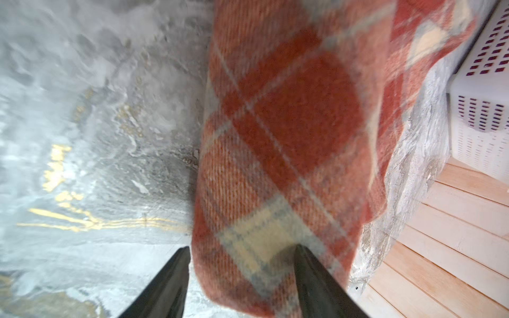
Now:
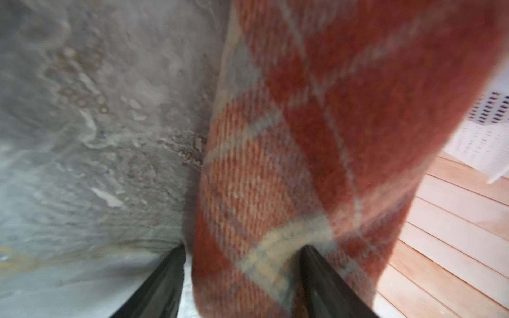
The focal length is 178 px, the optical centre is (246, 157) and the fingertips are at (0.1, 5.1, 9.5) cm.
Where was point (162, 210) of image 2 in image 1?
[173, 198]
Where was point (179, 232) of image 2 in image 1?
[184, 216]
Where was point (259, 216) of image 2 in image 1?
[228, 199]
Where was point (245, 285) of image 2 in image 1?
[222, 254]
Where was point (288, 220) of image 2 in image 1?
[254, 208]
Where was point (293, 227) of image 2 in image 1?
[262, 215]
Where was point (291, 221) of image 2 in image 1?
[258, 209]
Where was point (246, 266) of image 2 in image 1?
[223, 240]
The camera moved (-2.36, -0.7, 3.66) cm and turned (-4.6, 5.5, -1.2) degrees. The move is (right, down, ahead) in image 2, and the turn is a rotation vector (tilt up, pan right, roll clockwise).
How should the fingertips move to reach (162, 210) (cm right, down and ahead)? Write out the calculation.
In image 1: (173, 198)
Lens distortion: small
Corrected for the turn = (173, 198) rotated by (4.6, -5.5, 1.2) degrees = (153, 183)
Shift in y = 183 - 210 = -27 px
Pixels from centre = 183 - 157 = 26 px
Depth = (focal length · move down - pixels from centre · move ahead) / shift = (178 · (-0.7) - 26 · 3.66) / (-27) = (-124.6 - 95.16) / (-27) = -219.76 / (-27) = 8.1 cm
Right of the camera ≈ -3.8 cm
Down from the camera ≈ 2.2 cm
From the fingertips = (right, down, depth) - fingertips = (-3.8, 2.2, 8.1) - (0.1, 5.1, 9.5) = (-3.9, -2.9, -1.4) cm
If I closed now, would that point be between the fingertips? no
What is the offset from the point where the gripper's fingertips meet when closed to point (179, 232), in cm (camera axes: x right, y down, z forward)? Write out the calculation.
In image 1: (184, 216)
Lens distortion: small
Corrected for the turn = (184, 216) rotated by (4.6, -5.5, 1.2) degrees = (165, 201)
Shift in y = 201 - 232 = -31 px
Pixels from centre = 201 - 157 = 44 px
Depth = (focal length · move down - pixels from centre · move ahead) / shift = (178 · (-0.7) - 44 · 3.66) / (-31) = (-124.6 - 161.04) / (-31) = -285.64 / (-31) = 9.2 cm
Right of the camera ≈ -3.5 cm
Down from the camera ≈ 3.6 cm
From the fingertips = (right, down, depth) - fingertips = (-3.5, 3.6, 9.2) - (0.1, 5.1, 9.5) = (-3.6, -1.5, -0.3) cm
If I closed now, would that point be between the fingertips? maybe
